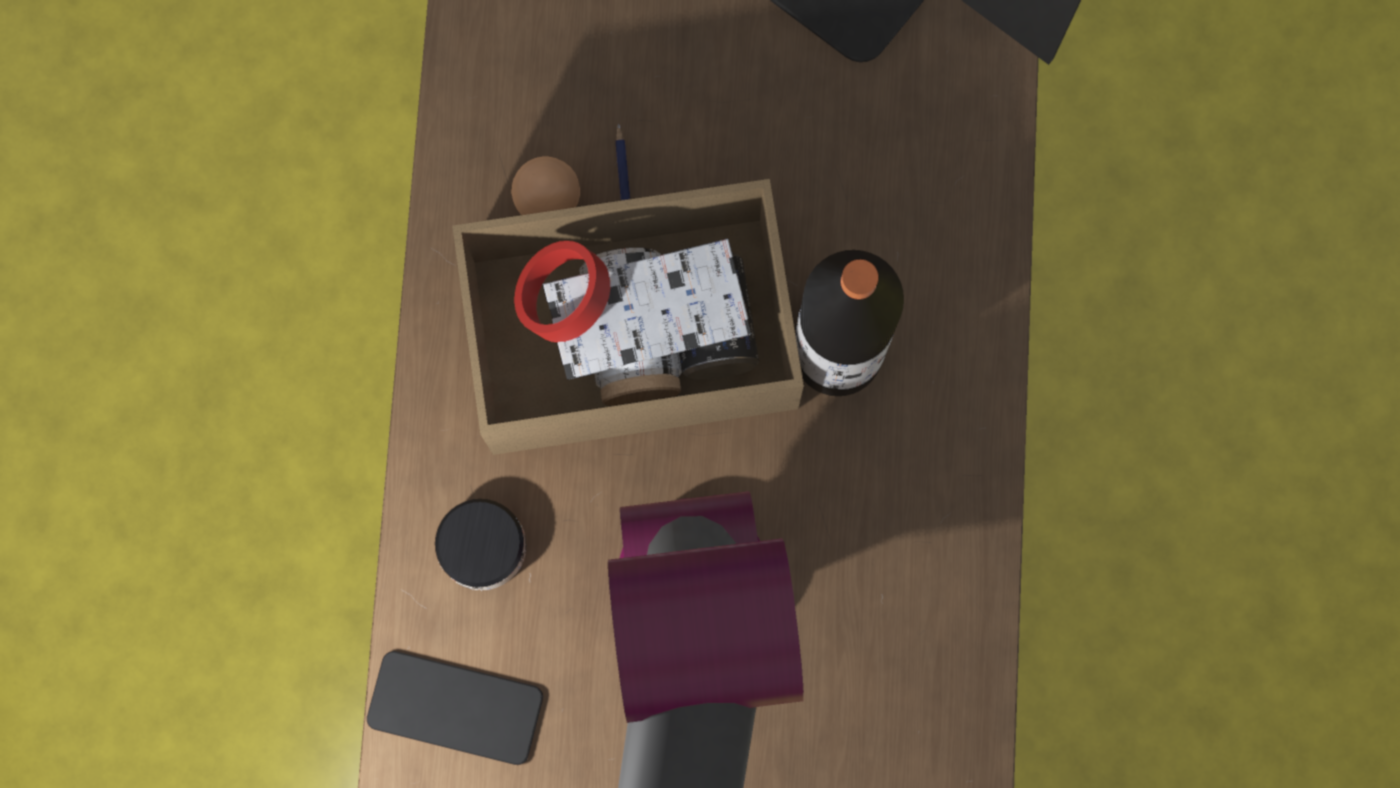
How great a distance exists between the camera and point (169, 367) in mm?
3007

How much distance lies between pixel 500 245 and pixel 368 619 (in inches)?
40.20

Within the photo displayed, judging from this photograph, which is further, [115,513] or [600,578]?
[115,513]

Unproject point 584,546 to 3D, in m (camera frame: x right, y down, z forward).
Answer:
(-0.111, 0.147, 2.064)

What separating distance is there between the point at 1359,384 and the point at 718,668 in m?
1.876

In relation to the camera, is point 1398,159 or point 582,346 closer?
point 582,346

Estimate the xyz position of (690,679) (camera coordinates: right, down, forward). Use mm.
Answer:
(-6, 183, 1369)

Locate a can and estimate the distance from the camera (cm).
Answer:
[480, 544], 203.0 cm

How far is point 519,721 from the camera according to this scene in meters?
2.026

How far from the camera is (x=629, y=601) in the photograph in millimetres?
1372

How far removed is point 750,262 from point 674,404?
8.43 inches

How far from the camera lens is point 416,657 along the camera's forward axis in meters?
2.038

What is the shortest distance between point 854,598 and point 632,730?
668 mm

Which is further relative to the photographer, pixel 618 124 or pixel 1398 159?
pixel 1398 159

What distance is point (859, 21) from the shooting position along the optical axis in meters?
2.151

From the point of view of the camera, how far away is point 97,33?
3098 millimetres

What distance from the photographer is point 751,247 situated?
2115mm

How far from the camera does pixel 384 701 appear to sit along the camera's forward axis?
6.658 ft
